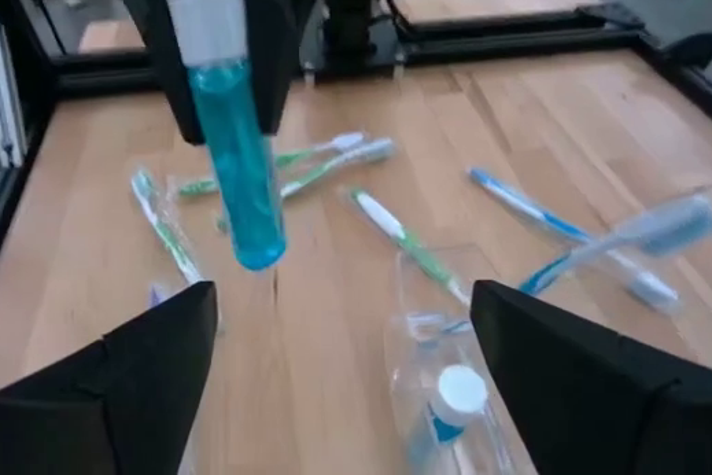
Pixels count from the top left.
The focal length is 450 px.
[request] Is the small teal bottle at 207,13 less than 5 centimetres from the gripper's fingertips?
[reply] no
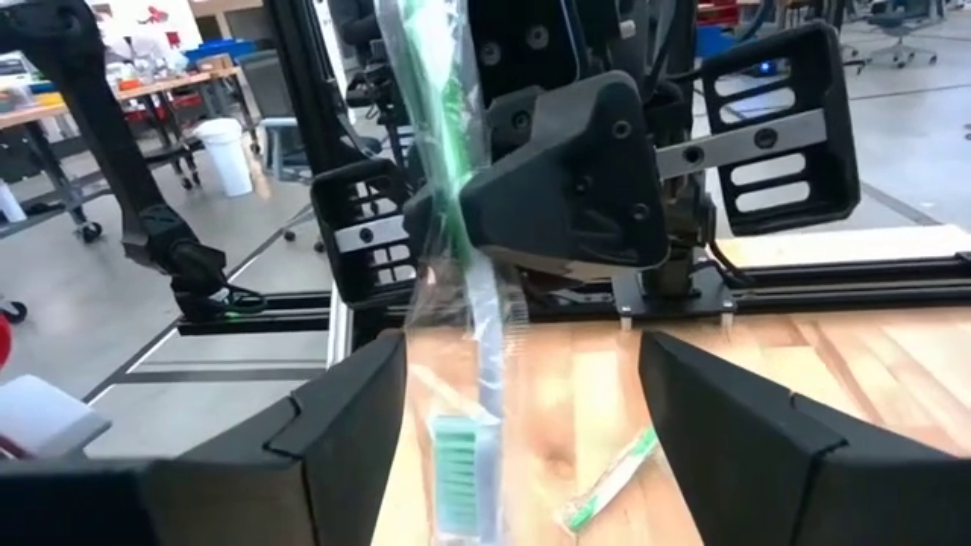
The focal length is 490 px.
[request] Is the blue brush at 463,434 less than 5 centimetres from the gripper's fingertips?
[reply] yes
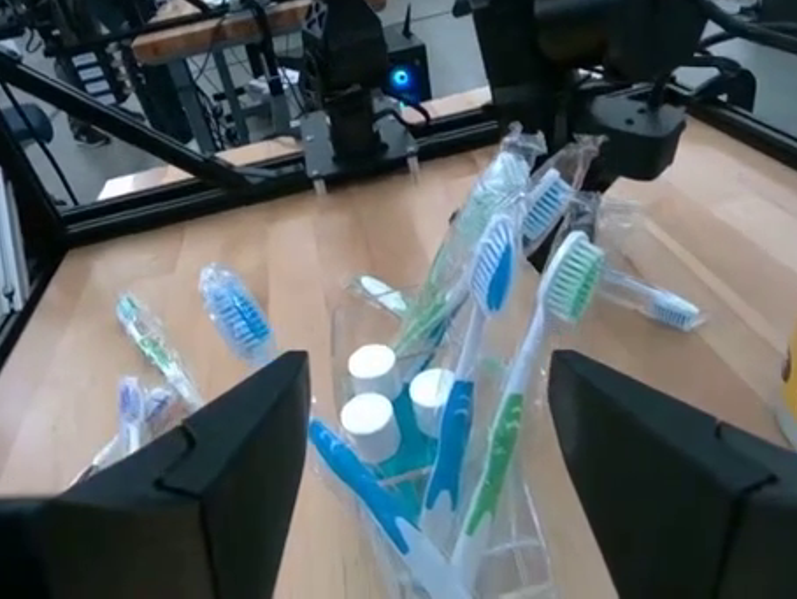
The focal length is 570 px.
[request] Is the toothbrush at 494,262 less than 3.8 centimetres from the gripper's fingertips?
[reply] no
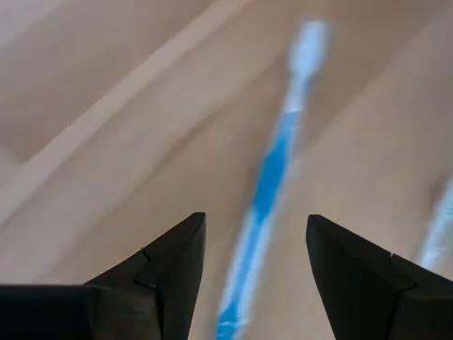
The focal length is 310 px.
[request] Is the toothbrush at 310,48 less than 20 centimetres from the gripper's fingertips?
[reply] yes
